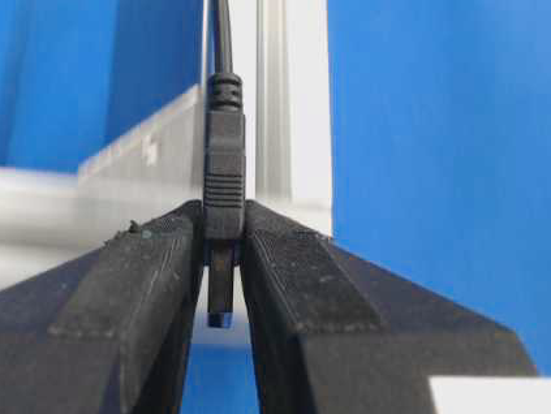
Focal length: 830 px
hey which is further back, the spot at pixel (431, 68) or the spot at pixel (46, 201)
spot at pixel (431, 68)
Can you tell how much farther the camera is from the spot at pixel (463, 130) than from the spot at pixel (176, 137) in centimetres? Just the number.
5.3
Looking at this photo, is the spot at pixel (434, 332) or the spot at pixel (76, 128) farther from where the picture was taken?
spot at pixel (76, 128)
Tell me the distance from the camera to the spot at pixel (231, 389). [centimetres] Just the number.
20.0
